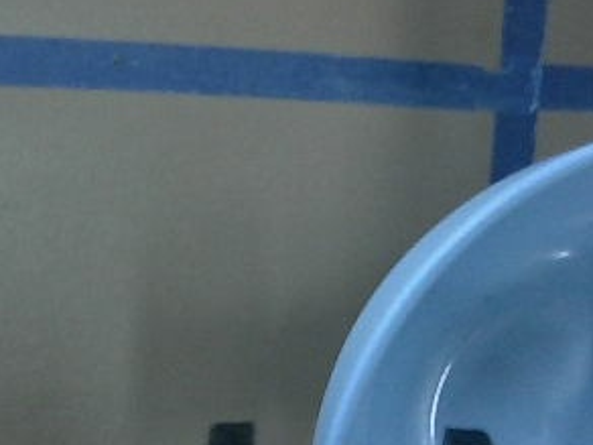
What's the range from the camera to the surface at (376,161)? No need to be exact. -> approximately 210 mm
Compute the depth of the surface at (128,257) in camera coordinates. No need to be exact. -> approximately 204 mm
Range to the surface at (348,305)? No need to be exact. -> approximately 216 mm
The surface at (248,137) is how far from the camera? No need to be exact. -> approximately 203 mm
